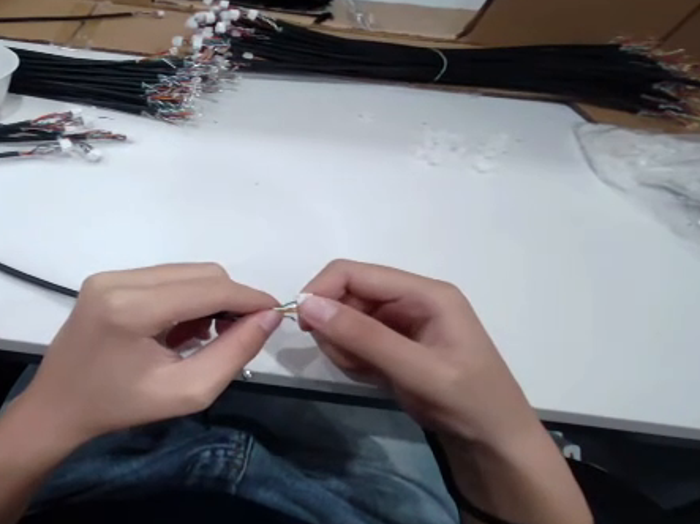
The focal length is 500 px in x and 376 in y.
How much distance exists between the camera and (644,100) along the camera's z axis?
2.140ft

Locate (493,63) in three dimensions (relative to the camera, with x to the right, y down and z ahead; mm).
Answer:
(138, -274, 591)

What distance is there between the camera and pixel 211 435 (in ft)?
1.076

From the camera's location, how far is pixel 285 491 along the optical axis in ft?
1.100

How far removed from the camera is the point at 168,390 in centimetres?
17.3

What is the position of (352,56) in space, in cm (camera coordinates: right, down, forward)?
(0.1, -27.3, 52.2)

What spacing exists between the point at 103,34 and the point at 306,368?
504 mm

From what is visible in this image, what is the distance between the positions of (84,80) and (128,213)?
187 millimetres

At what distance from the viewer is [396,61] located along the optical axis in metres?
0.544

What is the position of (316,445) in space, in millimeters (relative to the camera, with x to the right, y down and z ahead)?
(-26, 166, 365)

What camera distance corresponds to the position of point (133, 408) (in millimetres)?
171

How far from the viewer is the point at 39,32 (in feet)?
1.396

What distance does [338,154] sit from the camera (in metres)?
0.418

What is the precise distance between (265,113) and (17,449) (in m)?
0.387

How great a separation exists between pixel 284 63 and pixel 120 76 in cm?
19.1

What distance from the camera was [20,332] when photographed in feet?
0.675
